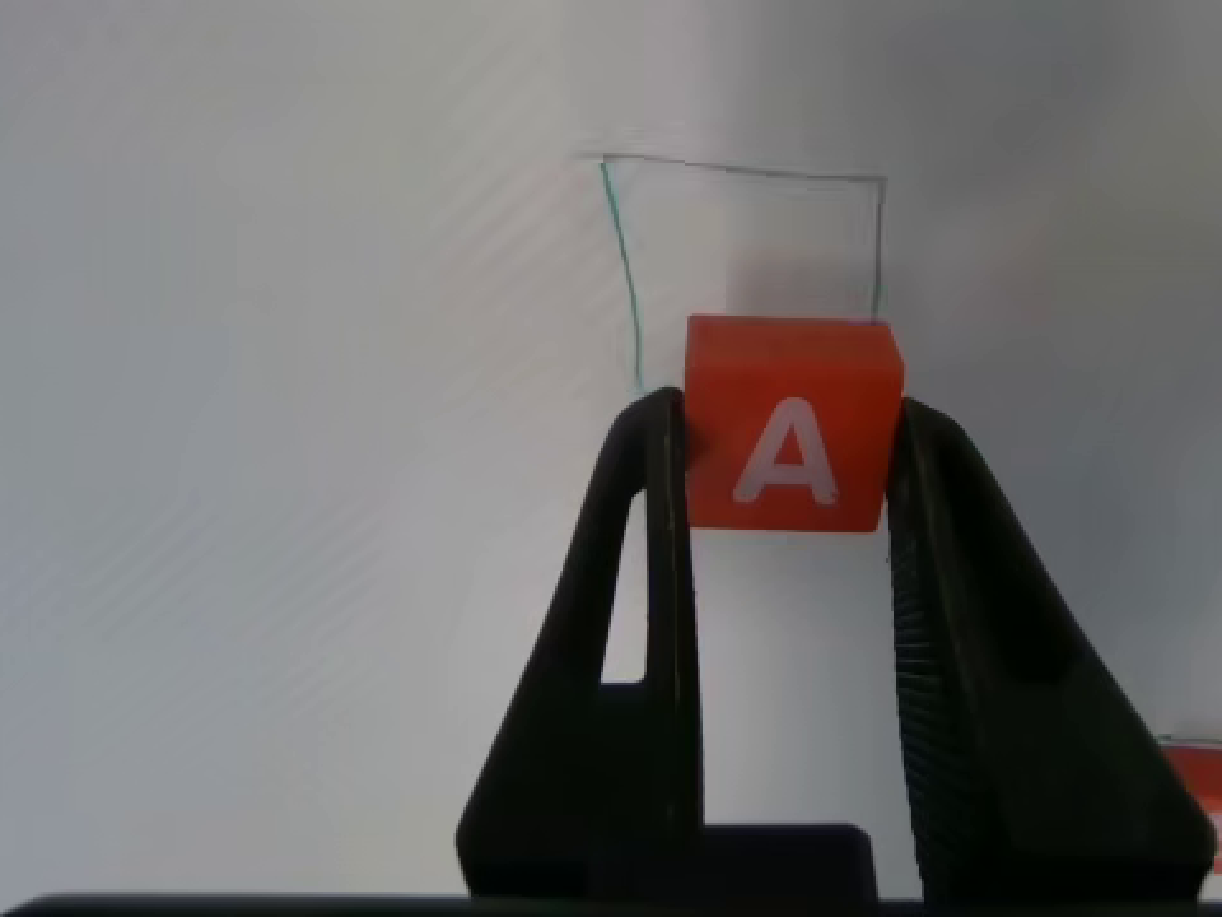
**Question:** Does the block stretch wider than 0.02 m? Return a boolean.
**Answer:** true

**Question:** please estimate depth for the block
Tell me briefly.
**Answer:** Roughly 0.118 m.

